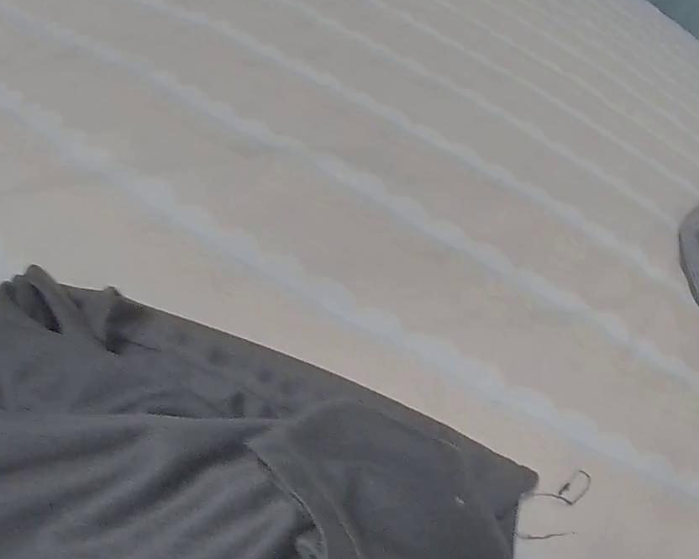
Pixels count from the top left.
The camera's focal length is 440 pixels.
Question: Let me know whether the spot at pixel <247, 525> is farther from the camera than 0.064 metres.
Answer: yes

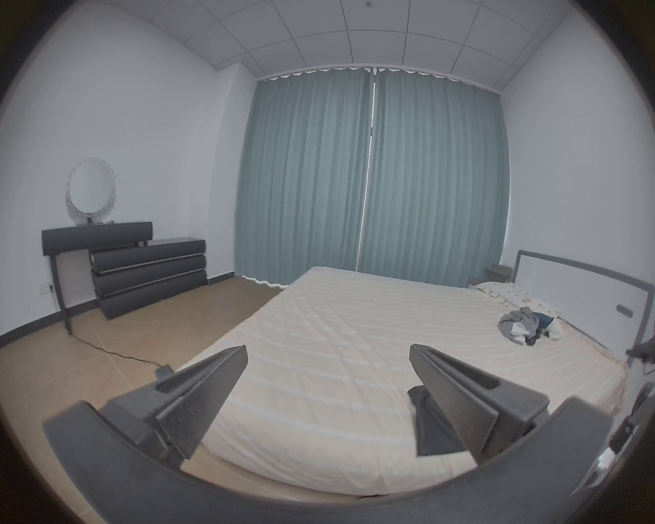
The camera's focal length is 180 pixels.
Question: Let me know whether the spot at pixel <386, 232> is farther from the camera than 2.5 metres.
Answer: no

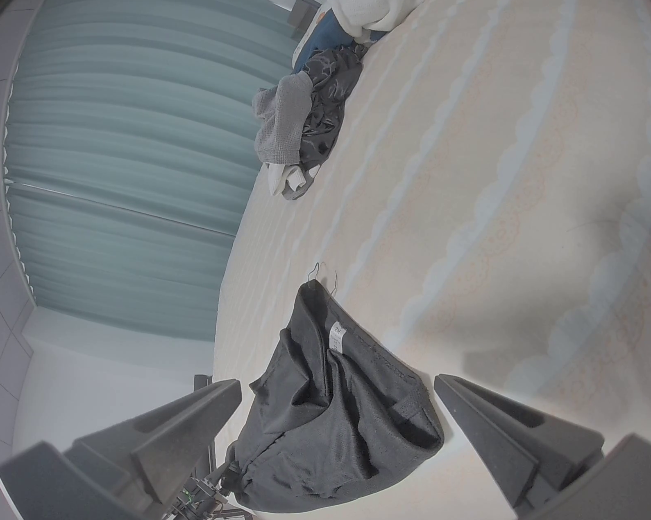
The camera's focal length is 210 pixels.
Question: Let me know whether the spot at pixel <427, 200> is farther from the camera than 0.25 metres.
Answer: no

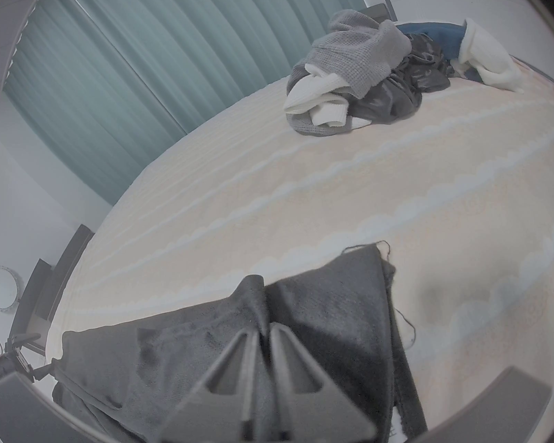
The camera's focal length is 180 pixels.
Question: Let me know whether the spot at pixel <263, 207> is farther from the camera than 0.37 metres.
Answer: no

